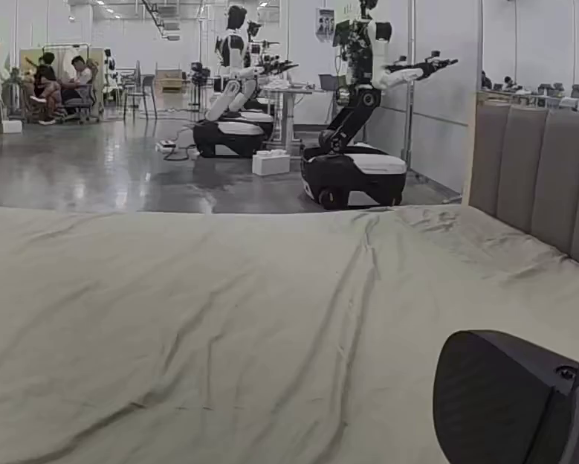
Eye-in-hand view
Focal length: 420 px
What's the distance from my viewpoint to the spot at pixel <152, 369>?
55.7 cm.

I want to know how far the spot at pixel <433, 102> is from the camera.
329.1 cm.

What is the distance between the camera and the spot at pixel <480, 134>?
130.9 cm.

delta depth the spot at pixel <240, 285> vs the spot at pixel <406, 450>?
37.2 cm.

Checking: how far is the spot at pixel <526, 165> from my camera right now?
110.8 cm.

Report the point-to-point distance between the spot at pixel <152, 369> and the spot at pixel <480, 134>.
121.5 cm.

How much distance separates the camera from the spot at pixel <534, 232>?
109.3 cm.

